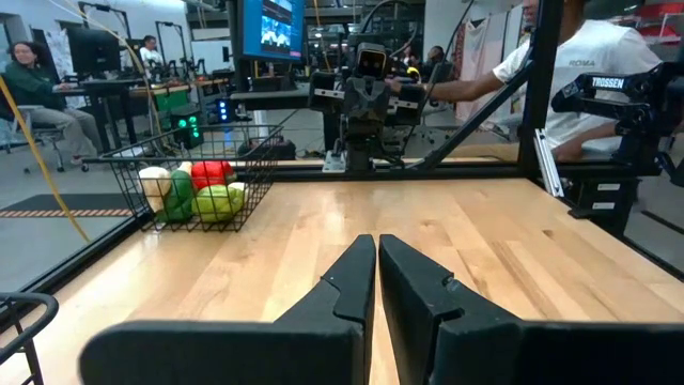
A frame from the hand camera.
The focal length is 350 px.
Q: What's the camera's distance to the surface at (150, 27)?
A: It's roughly 407 centimetres from the lens.
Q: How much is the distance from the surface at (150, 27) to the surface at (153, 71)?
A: About 60 centimetres apart.
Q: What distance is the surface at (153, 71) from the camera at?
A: Maybe 393 centimetres.
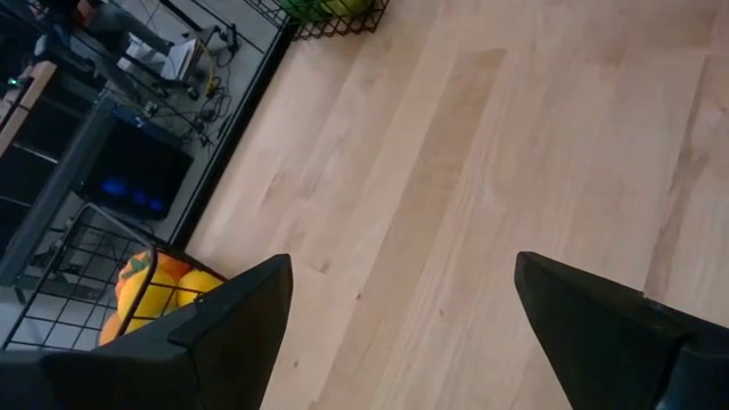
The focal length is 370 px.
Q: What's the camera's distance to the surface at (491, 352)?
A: It's roughly 25 centimetres from the lens.
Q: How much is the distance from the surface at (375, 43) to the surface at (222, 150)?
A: About 25 centimetres apart.
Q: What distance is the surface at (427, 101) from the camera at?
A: Maybe 36 centimetres.
